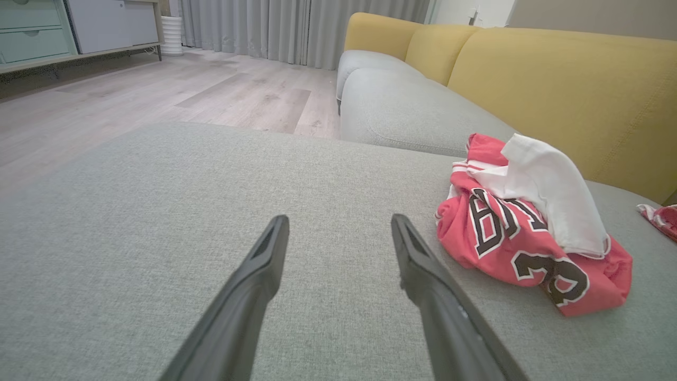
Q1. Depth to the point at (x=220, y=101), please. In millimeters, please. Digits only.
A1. 1706

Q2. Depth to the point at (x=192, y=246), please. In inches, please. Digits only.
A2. 8.4

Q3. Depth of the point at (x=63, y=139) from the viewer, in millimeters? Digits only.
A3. 1027

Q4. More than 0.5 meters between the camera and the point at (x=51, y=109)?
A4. Yep.

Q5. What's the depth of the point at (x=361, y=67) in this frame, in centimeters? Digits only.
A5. 153.2

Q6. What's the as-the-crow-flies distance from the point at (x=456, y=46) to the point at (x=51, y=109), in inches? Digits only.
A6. 88.0

